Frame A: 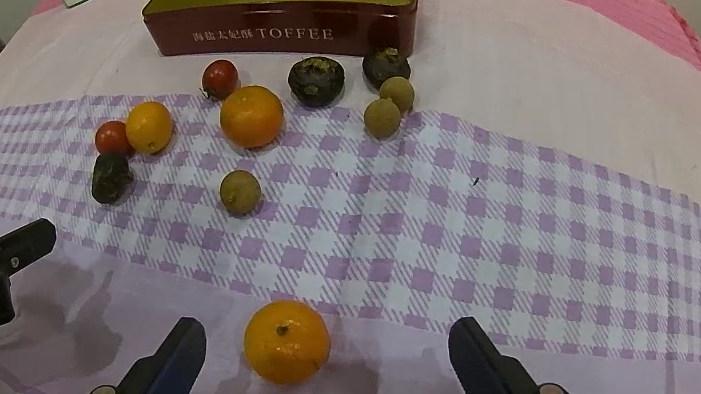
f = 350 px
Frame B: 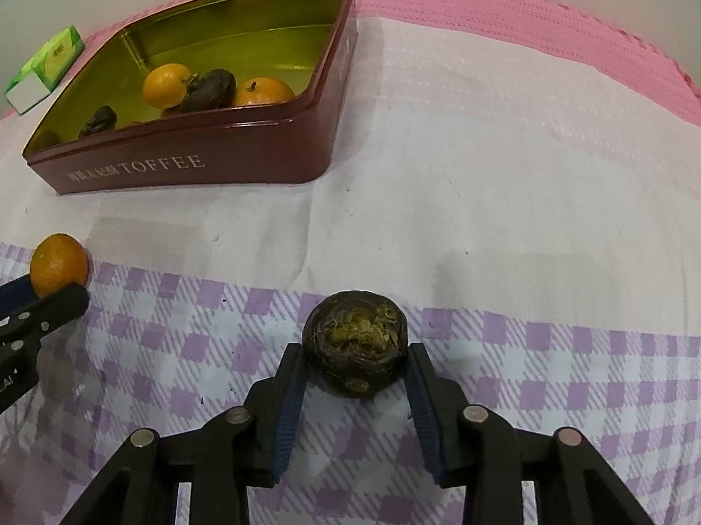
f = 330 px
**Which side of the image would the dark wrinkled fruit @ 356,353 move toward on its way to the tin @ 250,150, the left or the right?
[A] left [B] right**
[A]

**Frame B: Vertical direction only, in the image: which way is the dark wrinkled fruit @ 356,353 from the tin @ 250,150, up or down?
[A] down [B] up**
[A]

